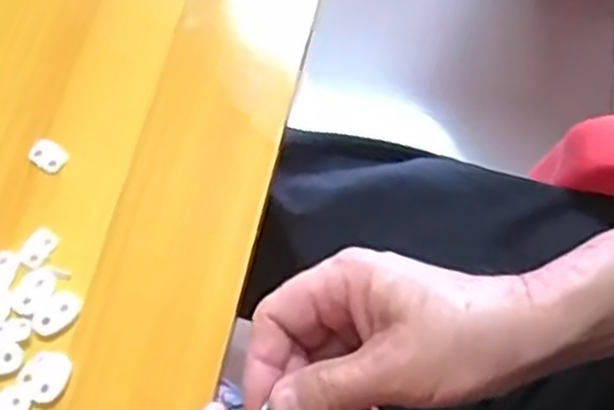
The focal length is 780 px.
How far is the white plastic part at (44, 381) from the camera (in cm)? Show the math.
Endpoints: (27, 395), (66, 355)
Real size ≈ 2.7 cm
Size in the image = √((66 - 27)² + (395 - 355)²) = 56 px
Distance = focal length · real size / size in the image = 780 · 2.7 / 56 = 37.6 cm
